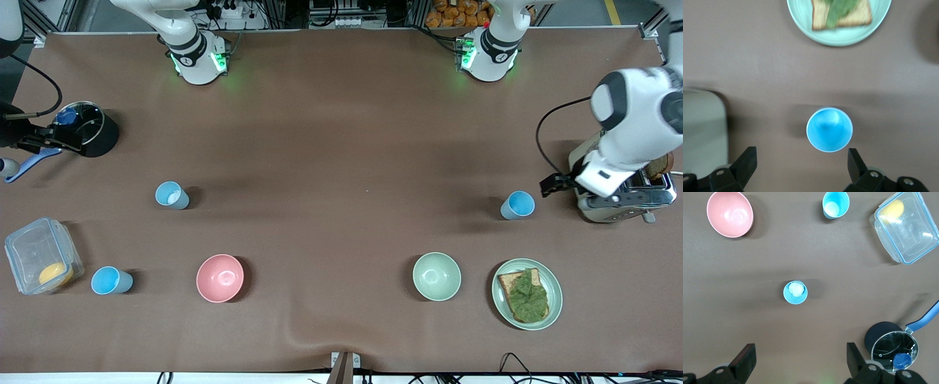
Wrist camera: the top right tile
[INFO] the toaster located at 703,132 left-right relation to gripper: Left
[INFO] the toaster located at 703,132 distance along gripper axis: 103 mm
